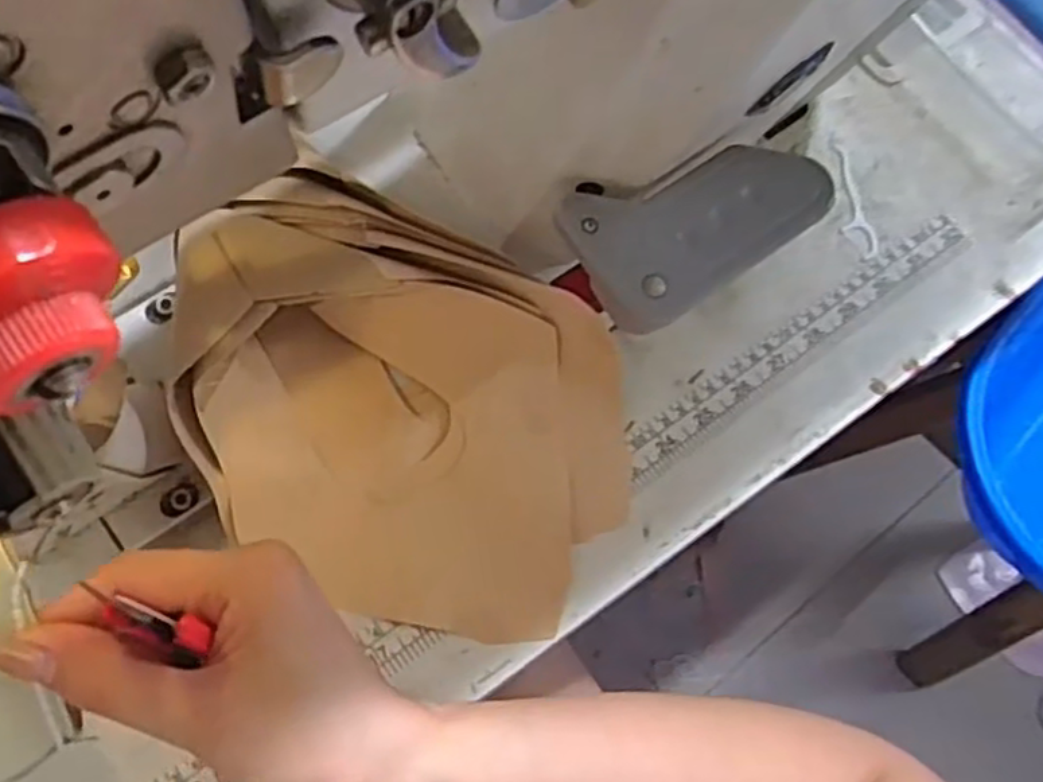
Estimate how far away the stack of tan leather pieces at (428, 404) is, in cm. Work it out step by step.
Opposite edges: (344, 176), (347, 614)
True span ≈ 20.3 cm
Apparent span = sqrt((347 - 344)^2 + (614 - 176)^2) = 438 px
Focal length ≈ 910 px
Depth = focal length * true span / apparent span = 910 * 20.3 / 438 = 42.2 cm
